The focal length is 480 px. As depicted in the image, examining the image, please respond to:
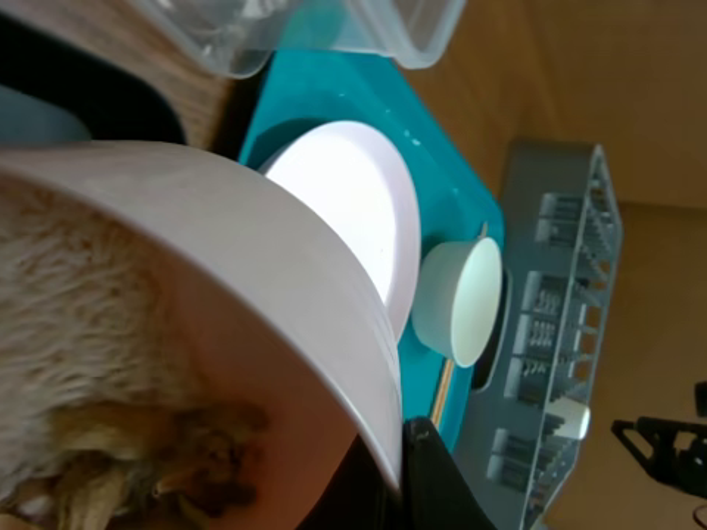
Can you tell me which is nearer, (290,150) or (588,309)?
(290,150)

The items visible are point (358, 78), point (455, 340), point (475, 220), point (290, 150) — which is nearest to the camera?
point (290, 150)

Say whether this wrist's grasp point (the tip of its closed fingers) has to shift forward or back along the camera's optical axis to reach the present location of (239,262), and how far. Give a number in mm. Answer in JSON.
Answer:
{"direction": "back", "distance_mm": 21}

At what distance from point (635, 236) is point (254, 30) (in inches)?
41.33

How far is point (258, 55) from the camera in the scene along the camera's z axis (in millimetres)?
229

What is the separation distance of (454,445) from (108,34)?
19.84 inches

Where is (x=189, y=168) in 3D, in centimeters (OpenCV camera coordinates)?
(-2.9, -1.7, 9.0)

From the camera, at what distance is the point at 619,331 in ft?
3.32

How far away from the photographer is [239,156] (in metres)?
0.23

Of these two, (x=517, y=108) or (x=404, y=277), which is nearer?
(x=404, y=277)

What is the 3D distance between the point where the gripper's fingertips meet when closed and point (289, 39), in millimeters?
185

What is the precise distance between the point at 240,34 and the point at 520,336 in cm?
45.7

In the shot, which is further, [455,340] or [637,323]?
[637,323]

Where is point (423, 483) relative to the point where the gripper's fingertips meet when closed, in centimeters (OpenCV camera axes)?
(0.1, -0.4, -3.1)

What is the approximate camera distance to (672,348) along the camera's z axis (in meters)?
0.95

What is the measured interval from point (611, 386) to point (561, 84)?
685 millimetres

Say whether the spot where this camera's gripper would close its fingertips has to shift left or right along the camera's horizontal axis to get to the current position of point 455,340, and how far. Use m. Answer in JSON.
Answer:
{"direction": "right", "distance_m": 0.081}

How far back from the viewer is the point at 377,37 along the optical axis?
0.527 ft

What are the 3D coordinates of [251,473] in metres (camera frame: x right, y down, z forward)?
(-0.029, 0.059, 0.139)

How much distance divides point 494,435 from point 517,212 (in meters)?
0.27

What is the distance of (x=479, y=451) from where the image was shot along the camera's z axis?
556 mm

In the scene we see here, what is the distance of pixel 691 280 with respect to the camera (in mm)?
943

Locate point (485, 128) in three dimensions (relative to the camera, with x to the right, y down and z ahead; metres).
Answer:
(0.141, -0.145, 0.499)

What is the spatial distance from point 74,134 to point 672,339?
1110mm

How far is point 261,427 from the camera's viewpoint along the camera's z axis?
5.46 inches

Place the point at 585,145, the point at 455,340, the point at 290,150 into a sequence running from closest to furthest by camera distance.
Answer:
the point at 290,150 → the point at 455,340 → the point at 585,145

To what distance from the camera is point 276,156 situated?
243mm
